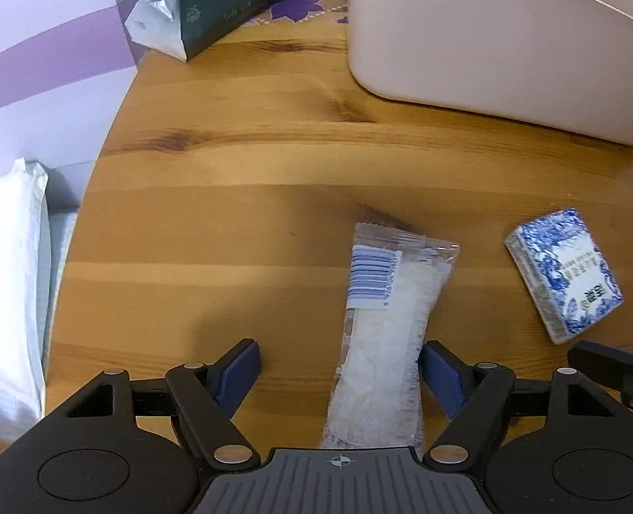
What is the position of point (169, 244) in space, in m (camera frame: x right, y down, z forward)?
(-0.081, -0.007, 0.191)

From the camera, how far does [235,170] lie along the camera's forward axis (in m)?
0.209

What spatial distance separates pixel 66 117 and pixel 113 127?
13.42 inches

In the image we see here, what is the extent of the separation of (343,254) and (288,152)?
73 millimetres

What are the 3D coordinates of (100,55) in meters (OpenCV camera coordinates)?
(-0.284, -0.259, 0.360)

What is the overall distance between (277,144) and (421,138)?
0.296 feet

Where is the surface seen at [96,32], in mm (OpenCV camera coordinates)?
(-278, -277, 330)

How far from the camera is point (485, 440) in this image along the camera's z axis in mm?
62

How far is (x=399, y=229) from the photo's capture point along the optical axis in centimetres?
17.4

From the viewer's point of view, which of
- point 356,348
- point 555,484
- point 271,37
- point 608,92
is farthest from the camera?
point 271,37

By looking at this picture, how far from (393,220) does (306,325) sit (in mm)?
73

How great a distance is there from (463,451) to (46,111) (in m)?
0.632

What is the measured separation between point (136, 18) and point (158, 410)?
29.9 cm

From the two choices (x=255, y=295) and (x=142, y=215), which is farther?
(x=142, y=215)

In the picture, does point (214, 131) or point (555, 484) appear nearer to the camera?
point (555, 484)

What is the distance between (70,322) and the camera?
17.4 cm

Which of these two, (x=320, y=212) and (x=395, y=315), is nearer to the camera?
(x=395, y=315)

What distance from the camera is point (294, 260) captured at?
18.5cm

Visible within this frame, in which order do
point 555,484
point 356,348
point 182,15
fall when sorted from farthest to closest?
1. point 182,15
2. point 356,348
3. point 555,484

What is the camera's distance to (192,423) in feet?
0.235

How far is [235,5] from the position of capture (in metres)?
0.252

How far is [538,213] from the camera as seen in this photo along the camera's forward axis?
195 millimetres

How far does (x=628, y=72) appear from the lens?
0.141 meters
